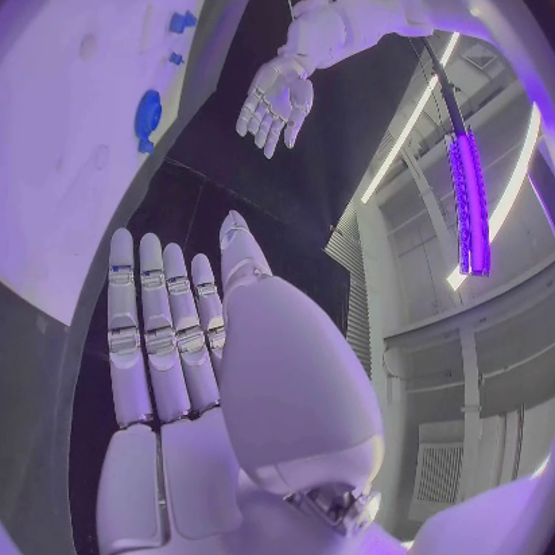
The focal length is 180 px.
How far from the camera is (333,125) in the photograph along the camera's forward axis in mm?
970

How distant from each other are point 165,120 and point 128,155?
0.121m

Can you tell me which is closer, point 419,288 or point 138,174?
point 138,174

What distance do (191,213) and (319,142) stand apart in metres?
0.838

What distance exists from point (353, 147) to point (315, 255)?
65.1cm

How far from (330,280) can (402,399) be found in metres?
1.356

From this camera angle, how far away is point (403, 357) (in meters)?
1.589

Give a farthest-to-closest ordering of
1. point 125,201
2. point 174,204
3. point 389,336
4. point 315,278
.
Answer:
point 389,336
point 315,278
point 174,204
point 125,201

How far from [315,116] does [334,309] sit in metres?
0.943

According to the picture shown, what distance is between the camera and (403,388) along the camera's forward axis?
58.63 inches

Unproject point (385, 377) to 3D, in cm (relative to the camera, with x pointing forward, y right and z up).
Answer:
(138.3, 99.0, -69.1)

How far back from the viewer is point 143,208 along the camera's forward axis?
2.283 ft

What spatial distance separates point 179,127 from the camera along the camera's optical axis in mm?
354

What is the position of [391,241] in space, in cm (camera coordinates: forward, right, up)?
(251.9, 175.6, 45.8)

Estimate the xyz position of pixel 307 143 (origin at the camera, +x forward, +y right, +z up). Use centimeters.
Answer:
(101.8, 20.0, 66.2)

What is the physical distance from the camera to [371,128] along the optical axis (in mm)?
997

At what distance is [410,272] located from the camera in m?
2.228

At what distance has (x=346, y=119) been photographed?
3.119ft

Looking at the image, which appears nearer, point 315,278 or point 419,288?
point 315,278

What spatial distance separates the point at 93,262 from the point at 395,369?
201.3cm

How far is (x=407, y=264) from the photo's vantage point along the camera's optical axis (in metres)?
2.291

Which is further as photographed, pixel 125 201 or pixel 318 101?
pixel 318 101

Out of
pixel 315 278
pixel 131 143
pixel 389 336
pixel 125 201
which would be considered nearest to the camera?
pixel 131 143
